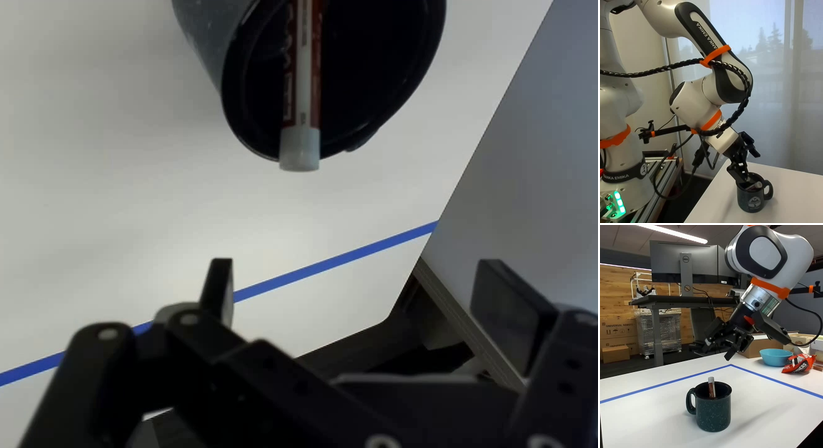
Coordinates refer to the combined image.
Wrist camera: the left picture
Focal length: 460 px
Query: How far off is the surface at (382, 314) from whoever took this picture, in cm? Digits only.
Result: 74.9
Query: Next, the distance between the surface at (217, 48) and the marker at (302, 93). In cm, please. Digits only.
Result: 4.3
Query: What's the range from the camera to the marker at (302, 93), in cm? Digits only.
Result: 20.1
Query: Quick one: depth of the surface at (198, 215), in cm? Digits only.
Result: 36.6
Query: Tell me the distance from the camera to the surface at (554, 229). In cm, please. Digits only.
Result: 117.6
